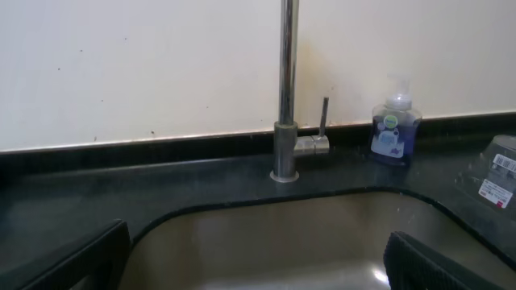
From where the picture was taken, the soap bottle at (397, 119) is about 0.447 meters away.
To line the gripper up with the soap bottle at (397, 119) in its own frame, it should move 0.232 meters to the right and 0.094 meters down.
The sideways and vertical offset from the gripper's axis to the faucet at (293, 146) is 0.050 meters to the right and 0.114 meters down.
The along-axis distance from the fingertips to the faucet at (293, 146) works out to 0.290 meters.
